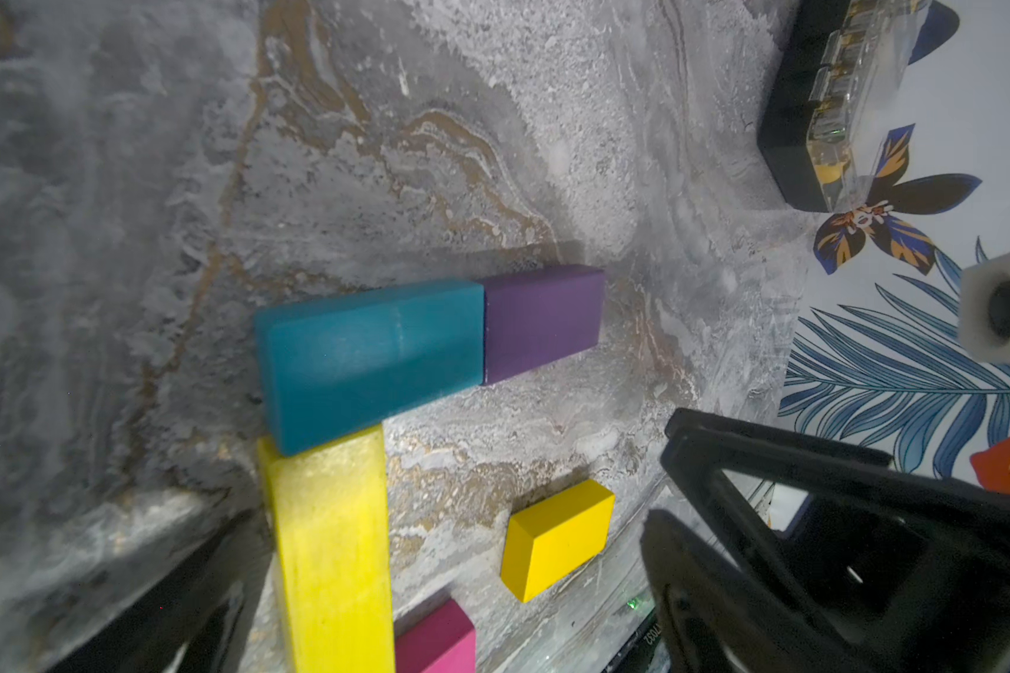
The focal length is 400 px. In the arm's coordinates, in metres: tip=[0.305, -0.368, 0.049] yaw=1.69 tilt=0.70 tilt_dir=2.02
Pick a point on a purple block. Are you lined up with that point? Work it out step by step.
Purple block: pixel (540, 306)
Going straight down, the gripper lands at: (382, 459)
Error right in the picture ≈ 0.051 m
Error up in the picture ≈ 0.042 m
Picture right, in the arm's axes = (cos(yaw), sin(yaw)) = (cos(1.69), sin(1.69)) = (-0.119, 0.993)
Picture up, in the arm's axes = (-sin(yaw), cos(yaw)) = (-0.993, -0.119)
Move = error right * picture right + error up * picture up = 0.051 * (-0.119, 0.993) + 0.042 * (-0.993, -0.119) = (-0.048, 0.046) m
Goal = tip + move = (0.305, -0.368) + (-0.048, 0.046) = (0.257, -0.322) m
Length of the move = sqrt((-0.048)^2 + 0.046^2) = 0.066 m
Lined up (within 0.02 m)? 0.066 >= 0.02, so no
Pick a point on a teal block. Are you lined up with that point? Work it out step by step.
Teal block: pixel (364, 355)
Going straight down, the gripper lands at: (382, 459)
Error right in the picture ≈ -0.010 m
Error up in the picture ≈ 0.040 m
Picture right, in the arm's axes = (cos(yaw), sin(yaw)) = (cos(1.69), sin(1.69)) = (-0.119, 0.993)
Picture up, in the arm's axes = (-sin(yaw), cos(yaw)) = (-0.993, -0.119)
Move = error right * picture right + error up * picture up = -0.010 * (-0.119, 0.993) + 0.040 * (-0.993, -0.119) = (-0.039, -0.015) m
Goal = tip + move = (0.305, -0.368) + (-0.039, -0.015) = (0.266, -0.383) m
Length of the move = sqrt((-0.039)^2 + (-0.015)^2) = 0.042 m
Lined up (within 0.02 m)? 0.042 >= 0.02, so no
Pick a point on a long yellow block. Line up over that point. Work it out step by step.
Long yellow block: pixel (324, 487)
Going straight down, the gripper lands at: (382, 459)
Error right in the picture ≈ -0.022 m
Error up in the picture ≈ 0.010 m (measured parallel to the ground, though from here the point appears below the landing spot)
Picture right, in the arm's axes = (cos(yaw), sin(yaw)) = (cos(1.69), sin(1.69)) = (-0.119, 0.993)
Picture up, in the arm's axes = (-sin(yaw), cos(yaw)) = (-0.993, -0.119)
Move = error right * picture right + error up * picture up = -0.022 * (-0.119, 0.993) + 0.010 * (-0.993, -0.119) = (-0.007, -0.023) m
Goal = tip + move = (0.305, -0.368) + (-0.007, -0.023) = (0.298, -0.391) m
Length of the move = sqrt((-0.007)^2 + (-0.023)^2) = 0.024 m
Lined up before the move (within 0.02 m)? 0.024 >= 0.02, so no
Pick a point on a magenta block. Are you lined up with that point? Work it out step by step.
Magenta block: pixel (434, 649)
Going straight down, the gripper lands at: (382, 459)
Error right in the picture ≈ 0.011 m
Error up in the picture ≈ -0.069 m
Picture right, in the arm's axes = (cos(yaw), sin(yaw)) = (cos(1.69), sin(1.69)) = (-0.119, 0.993)
Picture up, in the arm's axes = (-sin(yaw), cos(yaw)) = (-0.993, -0.119)
Move = error right * picture right + error up * picture up = 0.011 * (-0.119, 0.993) + (-0.069) * (-0.993, -0.119) = (0.067, 0.019) m
Goal = tip + move = (0.305, -0.368) + (0.067, 0.019) = (0.372, -0.349) m
Length of the move = sqrt(0.067^2 + 0.019^2) = 0.070 m
Lined up (within 0.02 m)? 0.070 >= 0.02, so no
